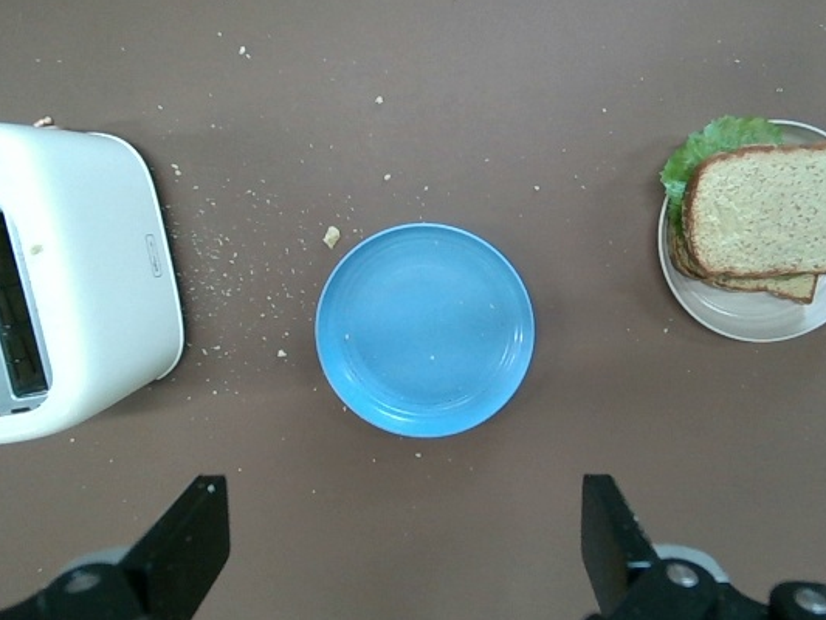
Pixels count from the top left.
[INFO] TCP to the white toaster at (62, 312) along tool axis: 23.9 centimeters
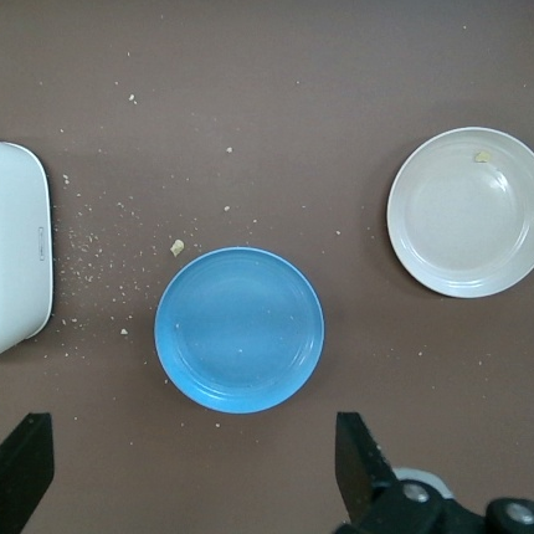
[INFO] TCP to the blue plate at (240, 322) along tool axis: 41.3 centimeters
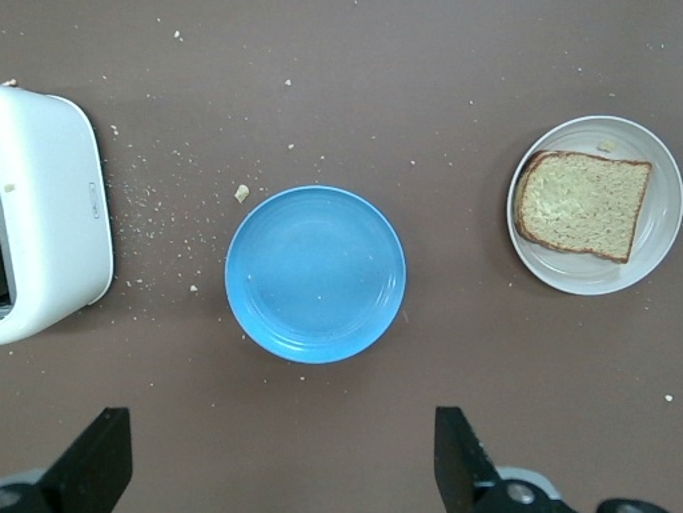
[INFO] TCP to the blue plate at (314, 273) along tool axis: 42.0 centimeters
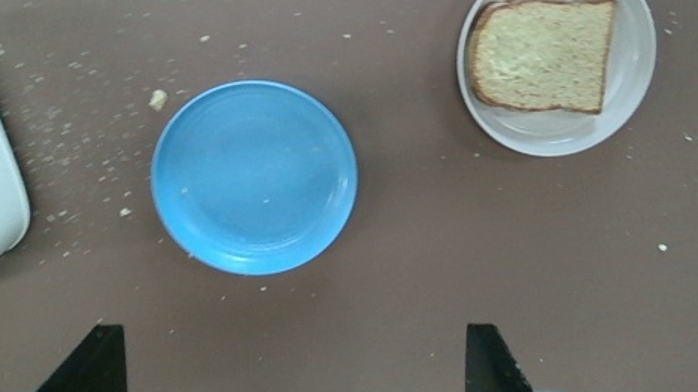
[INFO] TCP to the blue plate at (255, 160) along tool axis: 41.4 centimeters
